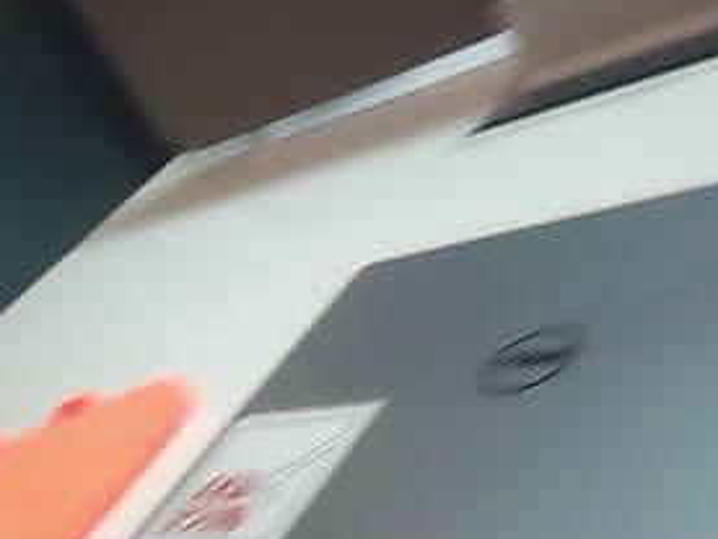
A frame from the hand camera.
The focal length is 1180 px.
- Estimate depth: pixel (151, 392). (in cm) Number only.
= 65.6
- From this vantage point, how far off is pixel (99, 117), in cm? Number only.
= 371.7
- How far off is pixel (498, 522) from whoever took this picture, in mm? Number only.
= 374
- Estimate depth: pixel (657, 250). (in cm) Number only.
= 48.1
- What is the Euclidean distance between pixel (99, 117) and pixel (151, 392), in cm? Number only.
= 318.7
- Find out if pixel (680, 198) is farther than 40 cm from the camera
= Yes
